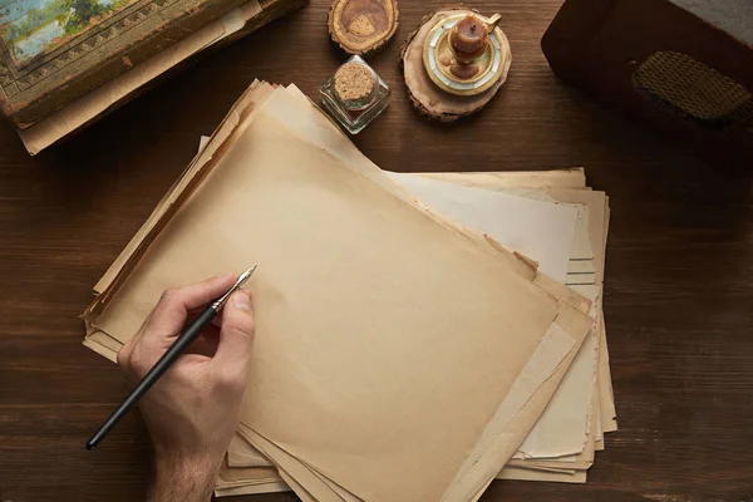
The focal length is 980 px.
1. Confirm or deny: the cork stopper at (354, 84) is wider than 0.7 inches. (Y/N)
Y
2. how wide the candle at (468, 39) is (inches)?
1.0 inches
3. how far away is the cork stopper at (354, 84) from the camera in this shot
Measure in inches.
27.4 inches
